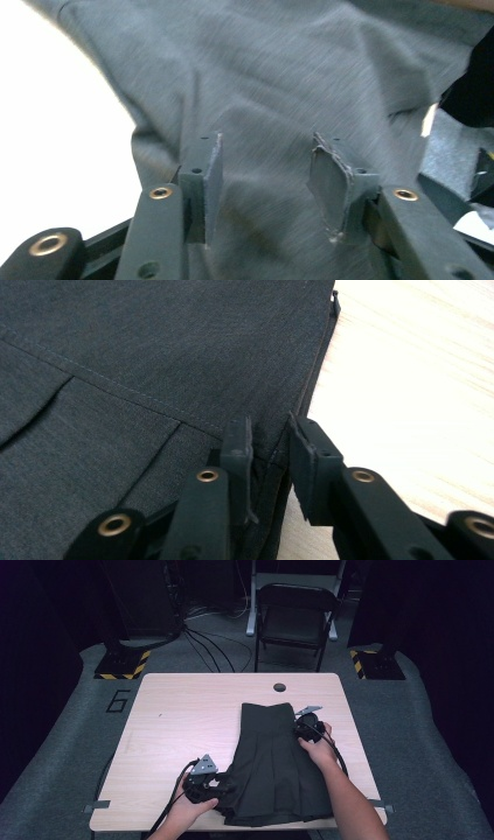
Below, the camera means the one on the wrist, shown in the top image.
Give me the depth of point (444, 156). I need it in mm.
It's roughly 1158 mm from the lens.
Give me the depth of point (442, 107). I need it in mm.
It's roughly 1084 mm from the lens.
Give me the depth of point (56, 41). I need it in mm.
It's roughly 218 mm from the lens.
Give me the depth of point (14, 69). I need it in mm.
It's roughly 193 mm from the lens.
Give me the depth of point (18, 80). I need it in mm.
It's roughly 189 mm from the lens.
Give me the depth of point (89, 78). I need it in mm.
It's roughly 206 mm from the lens.
